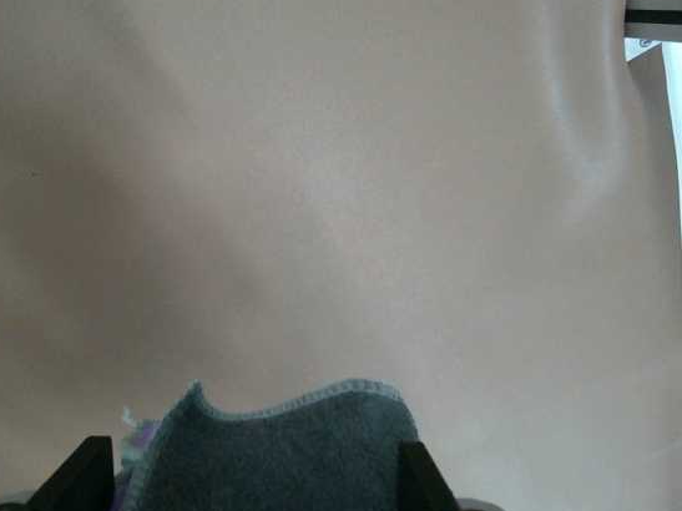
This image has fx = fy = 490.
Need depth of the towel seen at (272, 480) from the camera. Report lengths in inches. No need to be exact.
~6 inches
